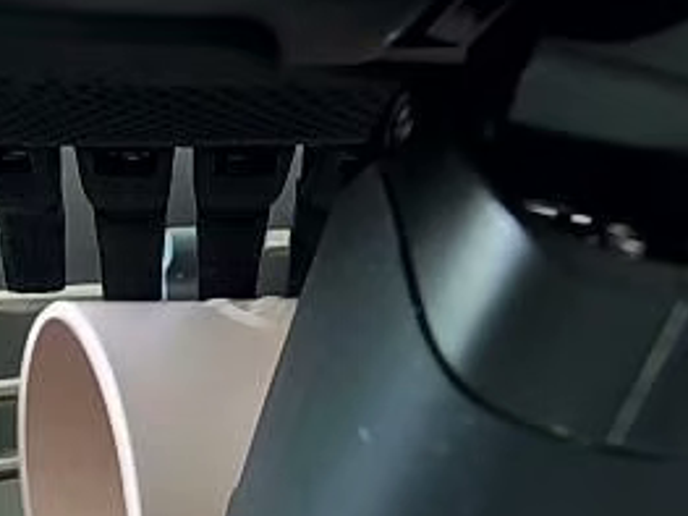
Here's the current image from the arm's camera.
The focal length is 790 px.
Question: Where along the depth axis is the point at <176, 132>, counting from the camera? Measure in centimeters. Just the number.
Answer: 8.3

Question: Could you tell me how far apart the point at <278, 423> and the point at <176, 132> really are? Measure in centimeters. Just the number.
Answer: 3.3

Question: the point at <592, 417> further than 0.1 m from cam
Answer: nope

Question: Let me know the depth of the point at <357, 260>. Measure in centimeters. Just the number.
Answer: 6.7

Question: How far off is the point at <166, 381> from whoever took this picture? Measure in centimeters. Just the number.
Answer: 13.9

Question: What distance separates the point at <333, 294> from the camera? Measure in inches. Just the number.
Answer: 2.7

